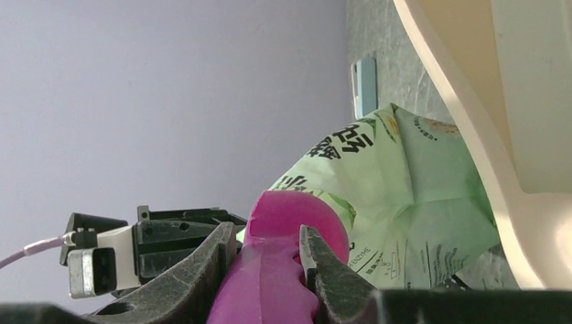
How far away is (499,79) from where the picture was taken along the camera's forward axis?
21.4 cm

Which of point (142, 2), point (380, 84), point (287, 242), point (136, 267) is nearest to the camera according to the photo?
point (287, 242)

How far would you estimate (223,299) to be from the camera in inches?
3.35

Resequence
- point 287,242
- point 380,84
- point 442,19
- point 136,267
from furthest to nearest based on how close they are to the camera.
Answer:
point 380,84, point 136,267, point 442,19, point 287,242

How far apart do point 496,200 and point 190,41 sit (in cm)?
74.1

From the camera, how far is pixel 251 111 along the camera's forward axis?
849mm

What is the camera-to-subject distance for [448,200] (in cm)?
30.1

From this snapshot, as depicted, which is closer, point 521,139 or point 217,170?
point 521,139

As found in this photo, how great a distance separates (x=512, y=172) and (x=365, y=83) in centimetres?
50.2

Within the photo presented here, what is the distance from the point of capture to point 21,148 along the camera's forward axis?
0.83 metres

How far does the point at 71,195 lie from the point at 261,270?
0.87 m

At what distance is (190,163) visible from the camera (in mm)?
858

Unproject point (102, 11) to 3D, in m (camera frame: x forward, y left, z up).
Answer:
(0.794, 0.364, 0.297)

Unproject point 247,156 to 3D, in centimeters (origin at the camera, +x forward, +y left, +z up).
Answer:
(86.5, 8.4, 1.2)

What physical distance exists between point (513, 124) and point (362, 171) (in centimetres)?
10.0

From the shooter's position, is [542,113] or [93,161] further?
[93,161]

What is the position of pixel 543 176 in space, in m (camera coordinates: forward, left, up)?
(0.203, -0.133, -0.007)

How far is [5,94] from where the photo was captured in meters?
0.81

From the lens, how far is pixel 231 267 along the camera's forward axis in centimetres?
11.6

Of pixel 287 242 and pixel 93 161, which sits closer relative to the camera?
pixel 287 242

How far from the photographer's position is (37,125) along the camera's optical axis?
822 millimetres

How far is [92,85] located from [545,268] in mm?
848

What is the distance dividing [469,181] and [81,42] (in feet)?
2.57
